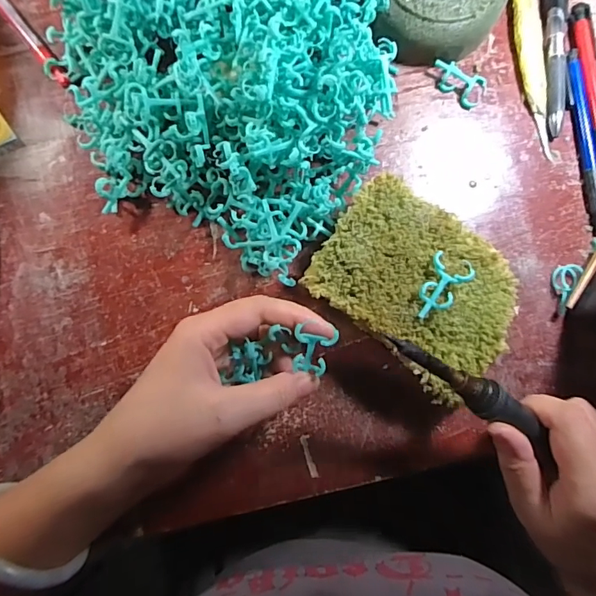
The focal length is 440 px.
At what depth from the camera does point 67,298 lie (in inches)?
11.77

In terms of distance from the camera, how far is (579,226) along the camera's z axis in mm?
322

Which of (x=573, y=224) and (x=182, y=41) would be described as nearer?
(x=182, y=41)

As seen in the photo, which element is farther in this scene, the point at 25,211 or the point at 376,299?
the point at 25,211

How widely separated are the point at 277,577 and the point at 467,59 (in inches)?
14.57

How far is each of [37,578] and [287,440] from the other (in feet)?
0.504

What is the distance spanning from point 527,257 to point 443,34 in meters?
0.165

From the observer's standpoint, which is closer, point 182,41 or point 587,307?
point 182,41

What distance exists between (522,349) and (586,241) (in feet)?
0.302

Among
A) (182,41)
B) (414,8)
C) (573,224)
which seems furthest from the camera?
(573,224)

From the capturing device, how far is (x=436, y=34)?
11.74 inches

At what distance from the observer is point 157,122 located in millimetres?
284

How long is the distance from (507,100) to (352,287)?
0.632ft

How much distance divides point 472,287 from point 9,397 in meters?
0.310

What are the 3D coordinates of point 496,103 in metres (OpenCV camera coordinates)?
(0.147, -0.143, 0.325)

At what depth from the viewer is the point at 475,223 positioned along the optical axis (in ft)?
1.047

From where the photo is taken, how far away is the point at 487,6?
0.970 feet

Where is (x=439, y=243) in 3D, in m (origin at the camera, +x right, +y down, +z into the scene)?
(0.088, -0.034, 0.274)

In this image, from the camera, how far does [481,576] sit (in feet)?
0.825

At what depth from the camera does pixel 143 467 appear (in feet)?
0.719

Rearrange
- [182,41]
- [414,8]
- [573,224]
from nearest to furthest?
[182,41] → [414,8] → [573,224]

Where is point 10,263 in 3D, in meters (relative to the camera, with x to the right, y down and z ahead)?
(-0.193, -0.023, 0.297)

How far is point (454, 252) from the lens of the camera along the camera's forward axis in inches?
10.81
